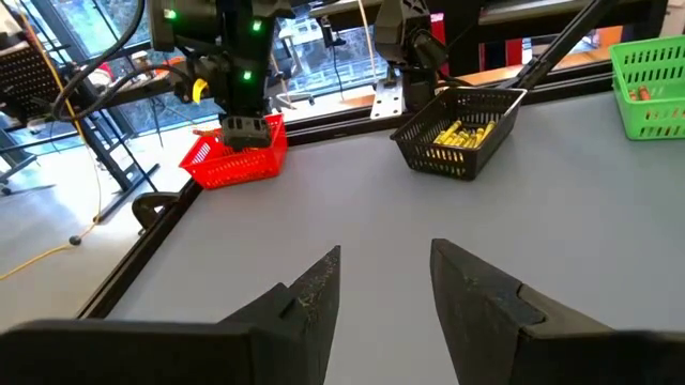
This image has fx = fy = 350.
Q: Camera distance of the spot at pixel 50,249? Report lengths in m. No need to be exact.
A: 2.3
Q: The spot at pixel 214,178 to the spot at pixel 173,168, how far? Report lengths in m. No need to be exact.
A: 2.6
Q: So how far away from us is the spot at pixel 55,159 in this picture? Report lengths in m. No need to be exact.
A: 3.6
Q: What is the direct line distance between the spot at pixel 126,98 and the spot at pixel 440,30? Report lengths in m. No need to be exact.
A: 1.8
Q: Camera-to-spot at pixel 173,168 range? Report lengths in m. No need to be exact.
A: 2.8
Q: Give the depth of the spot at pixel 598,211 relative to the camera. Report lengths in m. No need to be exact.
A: 0.3
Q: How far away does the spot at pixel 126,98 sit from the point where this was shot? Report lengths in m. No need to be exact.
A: 1.9
